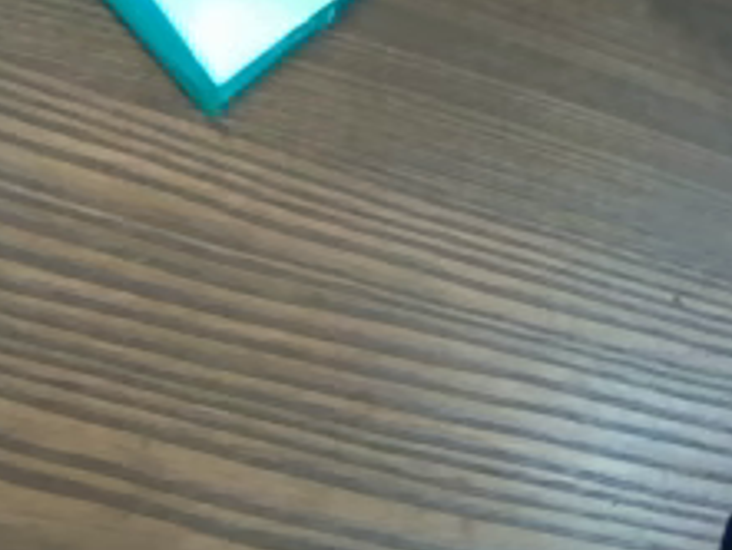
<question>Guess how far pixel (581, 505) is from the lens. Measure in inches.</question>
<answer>15.0</answer>
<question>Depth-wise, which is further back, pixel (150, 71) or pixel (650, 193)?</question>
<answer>pixel (650, 193)</answer>
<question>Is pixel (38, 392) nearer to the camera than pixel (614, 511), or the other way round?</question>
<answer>pixel (38, 392)</answer>
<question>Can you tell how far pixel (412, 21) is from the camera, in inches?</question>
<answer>13.7</answer>
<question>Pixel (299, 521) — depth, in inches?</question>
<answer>13.4</answer>
